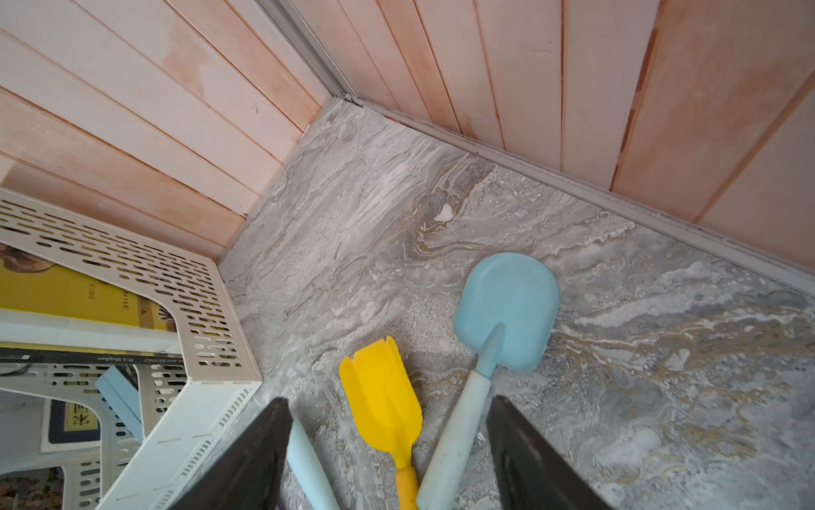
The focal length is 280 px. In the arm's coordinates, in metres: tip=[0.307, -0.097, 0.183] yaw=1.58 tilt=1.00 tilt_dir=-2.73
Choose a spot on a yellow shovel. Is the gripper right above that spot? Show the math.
Yellow shovel: pixel (383, 400)
Where the gripper would land: (504, 401)
Offset right in the picture ≈ -0.111 m
Offset up in the picture ≈ -0.002 m
Picture right, in the arm's axes = (cos(yaw), sin(yaw)) = (cos(1.58), sin(1.58)) = (-0.009, 1.000)
Picture up, in the arm's axes = (-sin(yaw), cos(yaw)) = (-1.000, -0.009)
Move = offset right × picture right + offset up × picture up = -0.111 × (-0.009, 1.000) + (-0.002) × (-1.000, -0.009) = (0.003, -0.111) m
Target = tip + move = (0.307, -0.097) + (0.003, -0.111) = (0.310, -0.208) m
Length of the move = √(0.003² + (-0.111)²) = 0.111 m
Lined up (within 0.02 m)? 0.111 ≥ 0.02, so no
